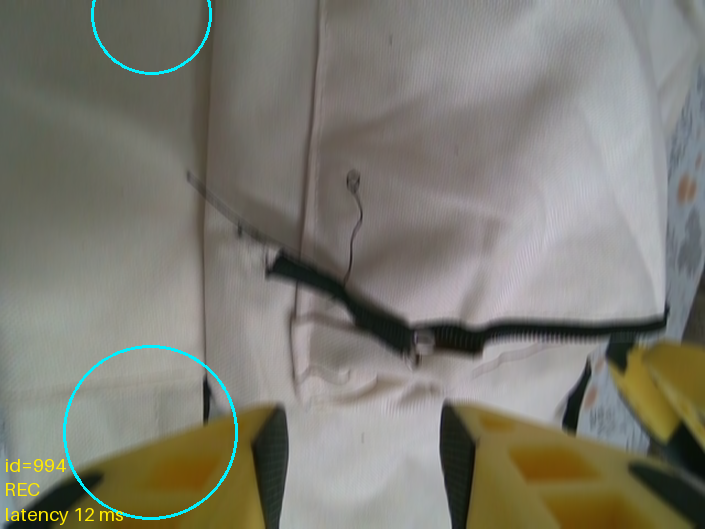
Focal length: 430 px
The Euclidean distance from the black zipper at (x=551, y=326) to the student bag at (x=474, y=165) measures 68mm.
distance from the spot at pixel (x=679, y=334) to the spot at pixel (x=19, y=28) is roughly 811mm
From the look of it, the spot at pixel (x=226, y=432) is 77mm from the camera.
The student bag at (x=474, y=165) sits 141mm from the camera.
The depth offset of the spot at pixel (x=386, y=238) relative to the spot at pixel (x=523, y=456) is 82mm.
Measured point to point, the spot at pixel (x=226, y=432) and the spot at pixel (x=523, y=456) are 51mm apart.
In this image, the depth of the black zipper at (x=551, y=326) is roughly 160mm.
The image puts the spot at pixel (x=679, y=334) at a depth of 649mm.
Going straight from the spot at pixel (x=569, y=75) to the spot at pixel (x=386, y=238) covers 78mm.
